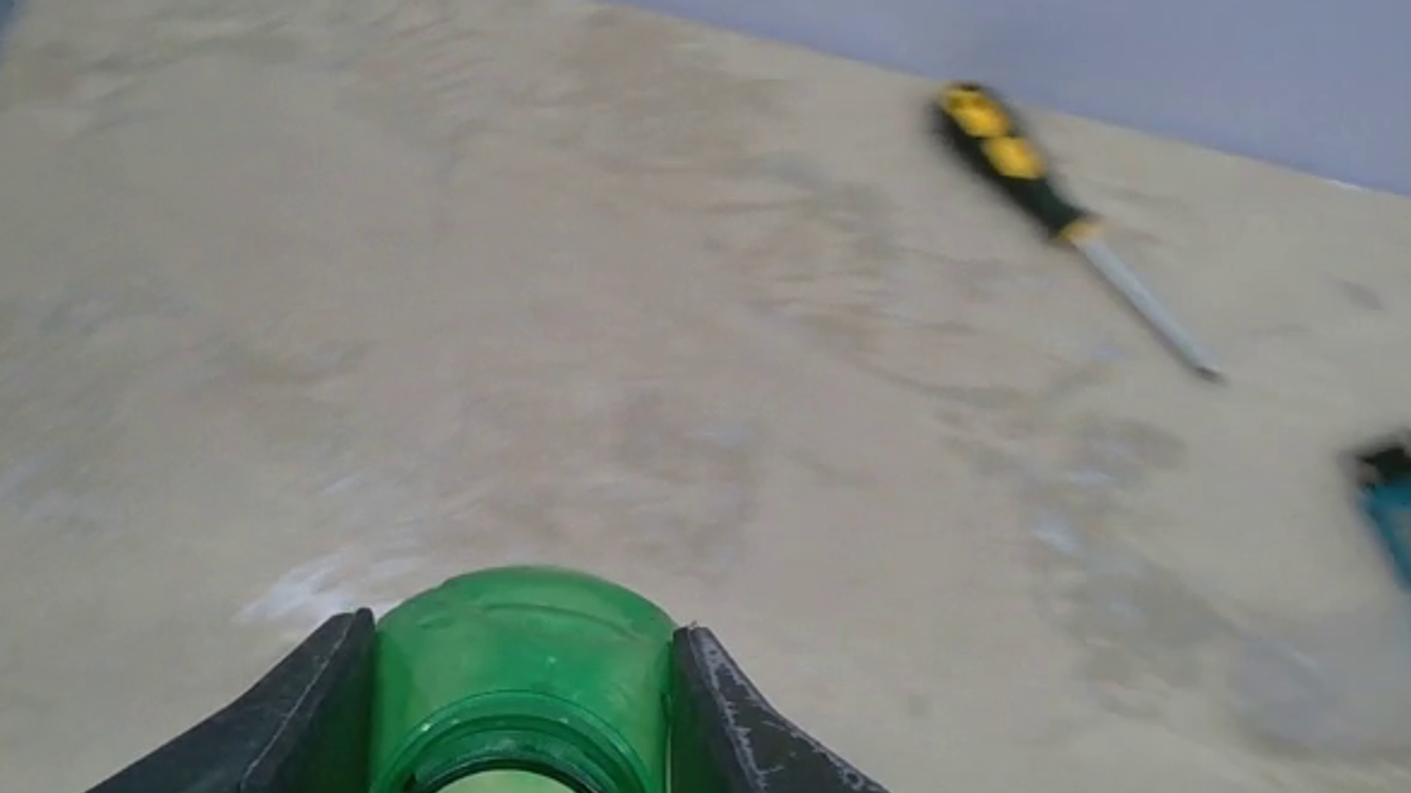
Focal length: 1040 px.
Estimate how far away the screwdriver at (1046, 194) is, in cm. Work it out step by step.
True size ≈ 19.3 cm
Endpoints: (942, 90), (1213, 360)
Apparent size = √((1213 − 942)² + (360 − 90)²) = 383 px
Depth = focal length × true size / apparent size = 1040 × 19.3 / 383 = 52.4 cm
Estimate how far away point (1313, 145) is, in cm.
55.0
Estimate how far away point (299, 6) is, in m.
0.517
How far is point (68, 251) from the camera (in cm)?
46.2
